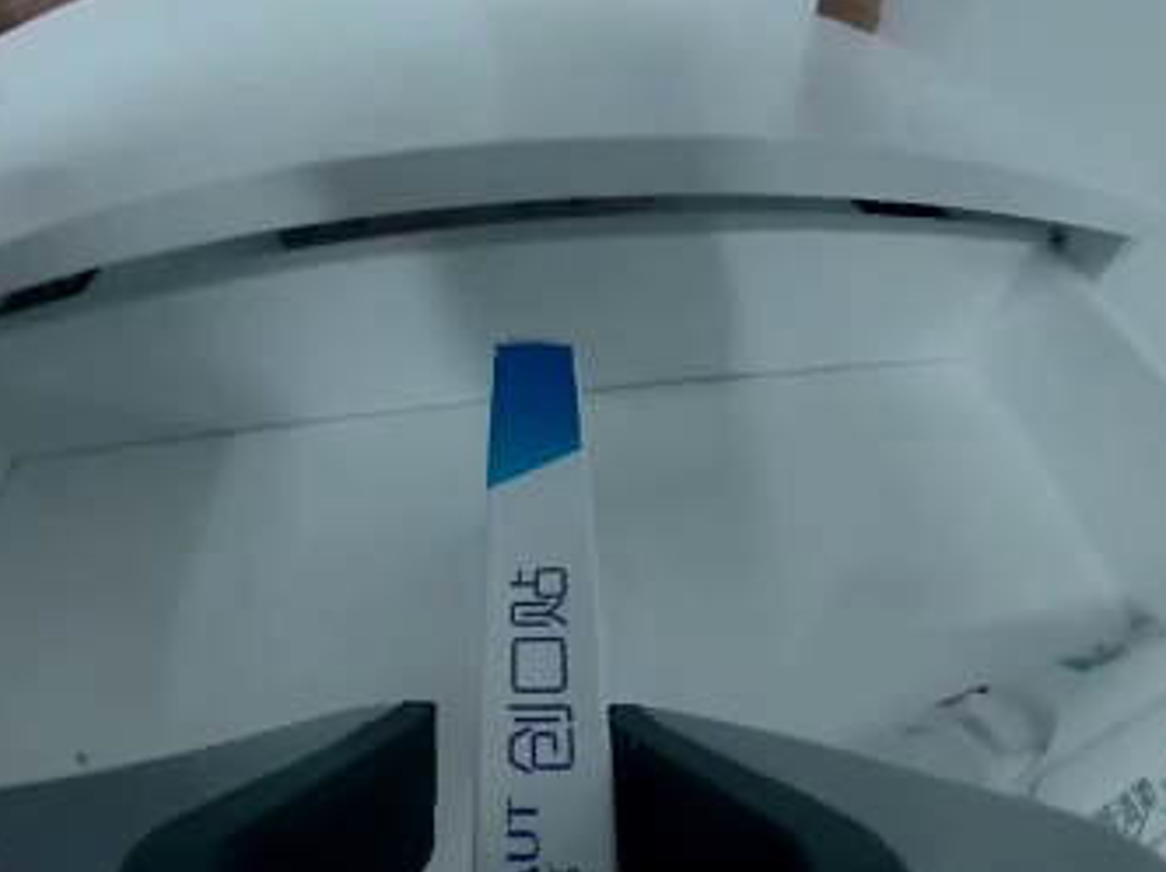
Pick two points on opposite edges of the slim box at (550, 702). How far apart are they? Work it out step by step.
True span ≈ 2.1 cm
Edge pixels: (481, 702), (604, 702)
Apparent span = 604 − 481 = 123 px
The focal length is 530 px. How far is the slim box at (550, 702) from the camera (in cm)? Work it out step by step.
Distance = focal length × true span / apparent span = 530 × 2.1 / 123 = 9.0 cm
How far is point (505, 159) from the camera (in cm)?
12.1
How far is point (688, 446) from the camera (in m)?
0.198
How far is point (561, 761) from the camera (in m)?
0.081
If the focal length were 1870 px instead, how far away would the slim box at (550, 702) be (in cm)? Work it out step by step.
Distance = focal length × true span / apparent span = 1870 × 2.1 / 123 = 31.9 cm
